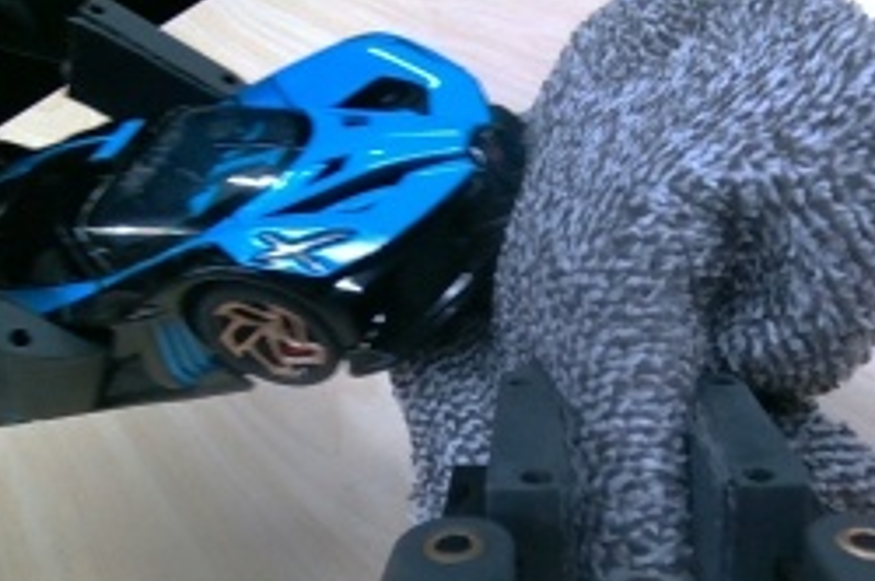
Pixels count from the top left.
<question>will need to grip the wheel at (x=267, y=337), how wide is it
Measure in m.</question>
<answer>0.022</answer>
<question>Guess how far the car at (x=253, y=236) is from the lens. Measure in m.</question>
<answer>0.107</answer>
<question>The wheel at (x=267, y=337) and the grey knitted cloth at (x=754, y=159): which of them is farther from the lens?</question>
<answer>wheel</answer>
